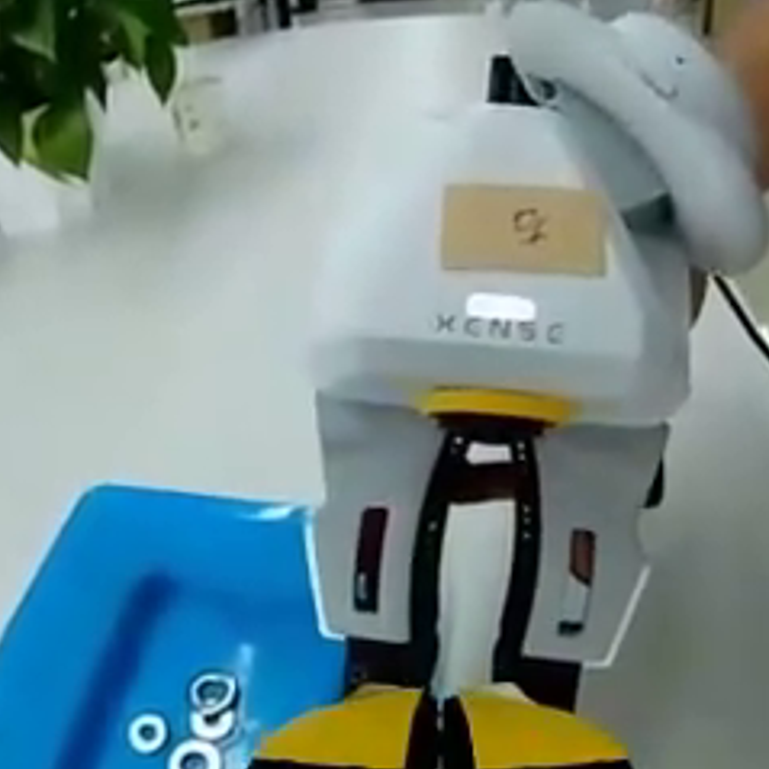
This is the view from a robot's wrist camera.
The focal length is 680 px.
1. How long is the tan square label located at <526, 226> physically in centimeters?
roughly 2.7 cm
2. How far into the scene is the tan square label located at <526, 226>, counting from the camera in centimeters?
roughly 10.7 cm
